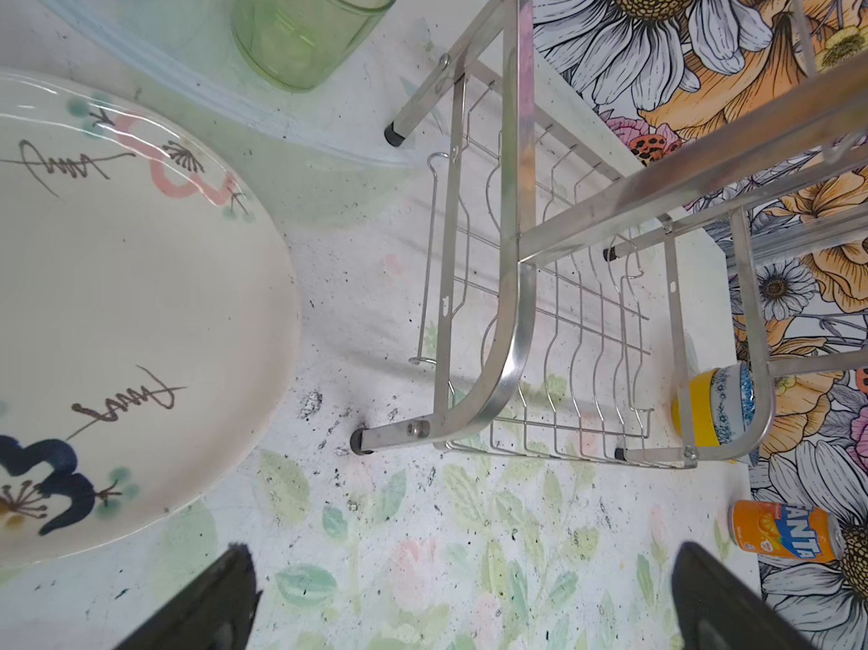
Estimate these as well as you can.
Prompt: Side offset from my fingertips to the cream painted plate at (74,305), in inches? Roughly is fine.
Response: Left: 7 in.

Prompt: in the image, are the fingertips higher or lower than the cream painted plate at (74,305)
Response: Lower.

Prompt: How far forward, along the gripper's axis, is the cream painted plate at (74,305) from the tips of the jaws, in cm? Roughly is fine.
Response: 12 cm.

